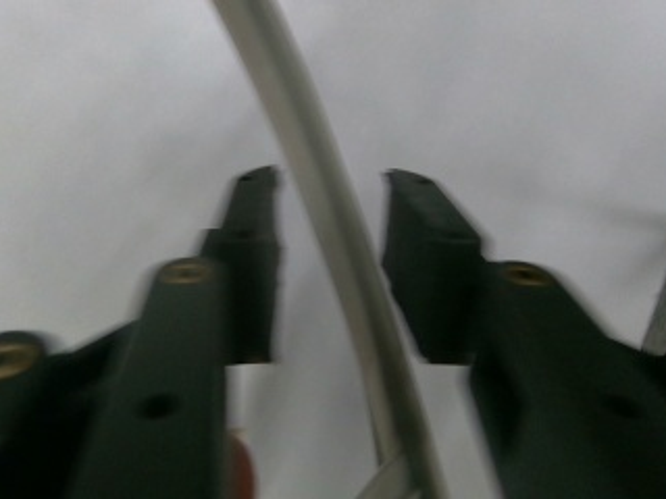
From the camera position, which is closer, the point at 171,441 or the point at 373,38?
the point at 171,441

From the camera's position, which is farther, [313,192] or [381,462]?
[313,192]

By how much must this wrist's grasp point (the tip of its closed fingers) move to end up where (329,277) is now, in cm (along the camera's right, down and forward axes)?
(0.0, 1.7, 9.2)

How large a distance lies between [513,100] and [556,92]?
30mm

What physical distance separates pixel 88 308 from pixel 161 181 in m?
0.060

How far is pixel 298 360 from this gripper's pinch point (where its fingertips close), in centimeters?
9.5

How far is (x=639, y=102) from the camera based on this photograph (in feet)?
0.899

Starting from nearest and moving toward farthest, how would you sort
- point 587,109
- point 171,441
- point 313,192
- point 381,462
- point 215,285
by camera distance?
point 171,441 → point 215,285 → point 381,462 → point 313,192 → point 587,109

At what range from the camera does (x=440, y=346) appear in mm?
94

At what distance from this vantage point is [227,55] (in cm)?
21.6

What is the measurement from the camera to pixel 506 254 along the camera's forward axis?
227mm

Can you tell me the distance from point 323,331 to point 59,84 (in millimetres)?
158

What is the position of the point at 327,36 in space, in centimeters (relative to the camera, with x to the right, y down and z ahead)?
(-0.3, -11.1, 23.4)

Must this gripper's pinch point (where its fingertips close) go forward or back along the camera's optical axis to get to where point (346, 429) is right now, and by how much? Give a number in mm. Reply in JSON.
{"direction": "forward", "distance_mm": 76}

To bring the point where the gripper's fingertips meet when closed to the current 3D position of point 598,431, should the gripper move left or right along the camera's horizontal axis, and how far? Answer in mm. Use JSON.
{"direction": "right", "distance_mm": 33}

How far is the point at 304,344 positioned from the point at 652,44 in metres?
0.284

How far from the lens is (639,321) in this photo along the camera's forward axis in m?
0.236

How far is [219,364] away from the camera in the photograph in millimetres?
62

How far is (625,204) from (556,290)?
0.694 feet

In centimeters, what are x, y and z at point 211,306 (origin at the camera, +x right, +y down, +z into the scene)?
(-2.0, 0.9, 7.2)

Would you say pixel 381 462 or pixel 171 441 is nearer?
pixel 171 441

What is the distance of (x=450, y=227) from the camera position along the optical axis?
0.301 ft

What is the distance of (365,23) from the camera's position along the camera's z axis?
24.3 cm

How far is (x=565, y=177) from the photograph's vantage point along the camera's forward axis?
248 mm

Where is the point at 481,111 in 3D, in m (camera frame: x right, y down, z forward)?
(0.079, -0.074, 0.247)

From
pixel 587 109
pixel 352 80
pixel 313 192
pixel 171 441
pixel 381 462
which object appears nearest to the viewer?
pixel 171 441

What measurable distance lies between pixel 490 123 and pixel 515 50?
54 mm
